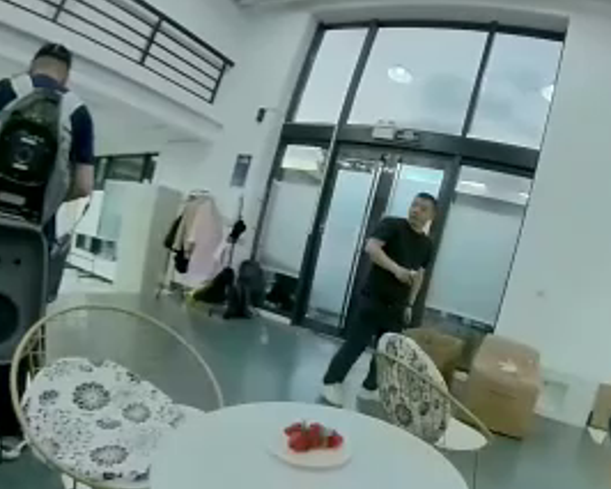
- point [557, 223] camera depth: 2.89 m
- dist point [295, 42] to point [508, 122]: 3.12 m
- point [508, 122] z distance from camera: 3.59 m
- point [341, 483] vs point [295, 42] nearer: Point [341, 483]
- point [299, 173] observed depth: 4.95 m
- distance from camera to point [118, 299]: 4.35 m
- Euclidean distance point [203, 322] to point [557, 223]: 3.94 m
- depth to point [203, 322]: 4.04 m
